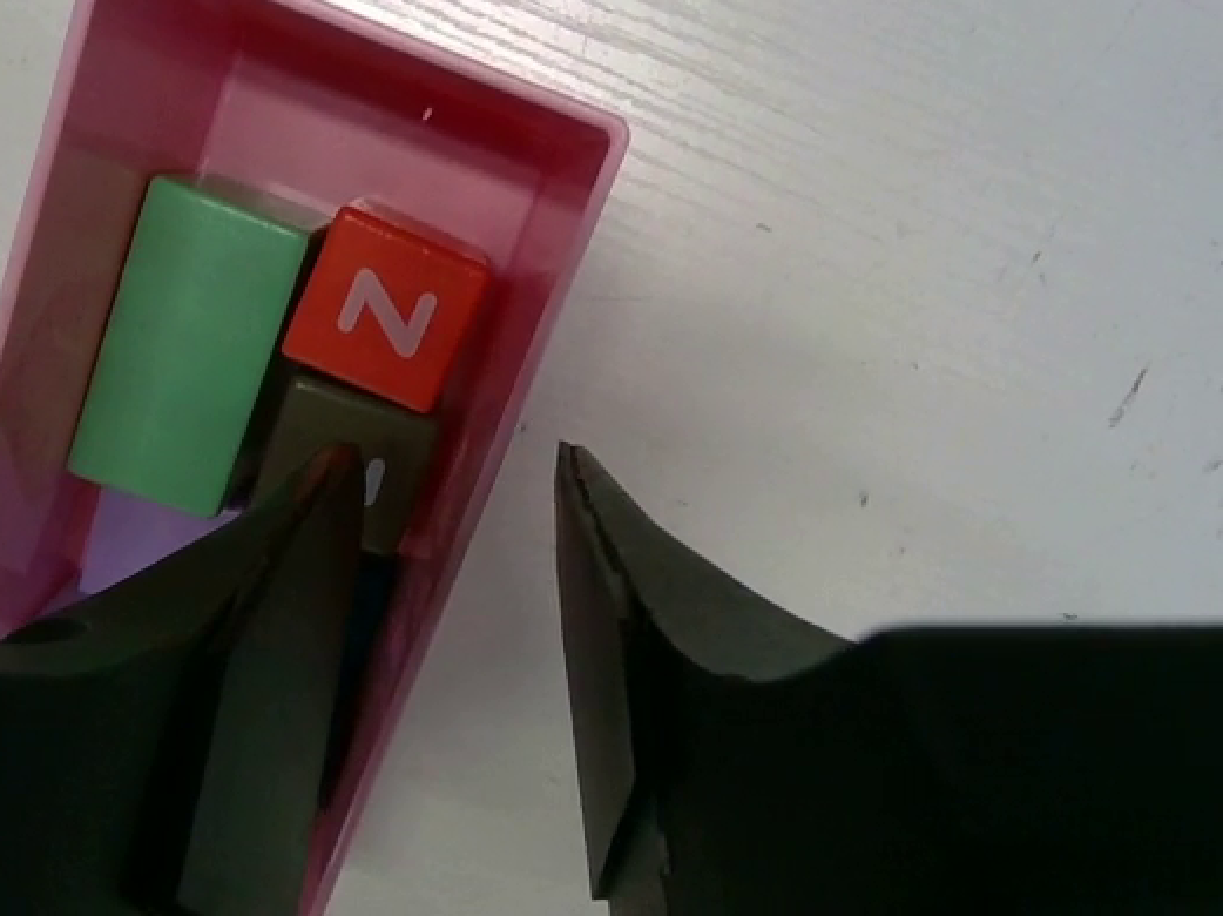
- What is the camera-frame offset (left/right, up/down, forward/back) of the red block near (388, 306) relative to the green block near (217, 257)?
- right 0.030 m, down 0.009 m, forward 0.003 m
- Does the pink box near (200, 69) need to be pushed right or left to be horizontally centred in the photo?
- right
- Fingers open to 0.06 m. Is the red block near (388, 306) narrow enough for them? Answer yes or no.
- yes
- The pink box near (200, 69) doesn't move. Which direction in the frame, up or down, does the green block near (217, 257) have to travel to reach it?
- up
